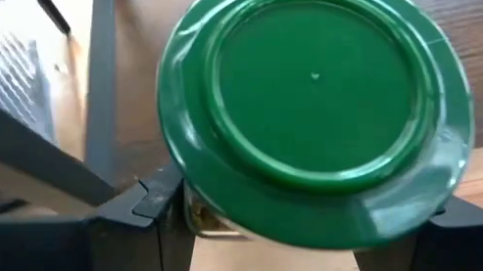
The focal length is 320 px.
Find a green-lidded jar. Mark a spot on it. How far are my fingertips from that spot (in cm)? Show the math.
Where the fingertips would meet: at (263, 155), depth ≈ 11.0 cm
Green-lidded jar: at (316, 102), depth ≈ 6.2 cm
Forward = object depth − fingertip depth = 6.2 − 11.0 = -4.8 cm
Right of the fingertips ≈ 0.6 cm
Down from the fingertips ≈ -1.9 cm
Straight-line distance = √(forward² + right² + down²) = √((-4.8)² + 0.6² + (-1.9)²) = 5.2 cm
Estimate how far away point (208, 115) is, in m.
0.061
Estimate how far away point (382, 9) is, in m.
0.071
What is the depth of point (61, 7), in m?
0.374
